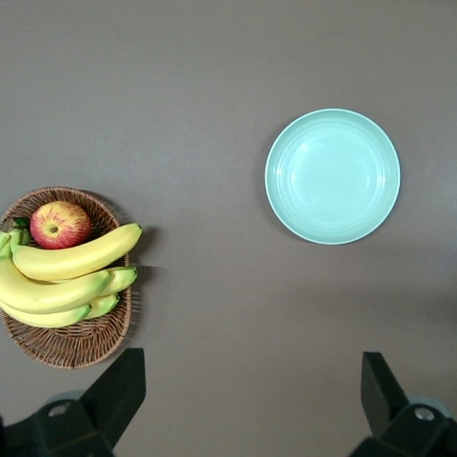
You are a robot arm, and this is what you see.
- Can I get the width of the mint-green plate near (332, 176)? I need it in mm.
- The span of the mint-green plate near (332, 176) from edge to edge is 200 mm.
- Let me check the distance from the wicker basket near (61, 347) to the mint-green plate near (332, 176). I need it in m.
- The direct distance between the wicker basket near (61, 347) and the mint-green plate near (332, 176) works out to 0.50 m.
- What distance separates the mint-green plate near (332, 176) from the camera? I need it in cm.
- Relative to the camera, the mint-green plate near (332, 176) sits at a depth of 56 cm.
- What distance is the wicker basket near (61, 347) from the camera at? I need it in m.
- Looking through the camera, the wicker basket near (61, 347) is about 0.58 m away.
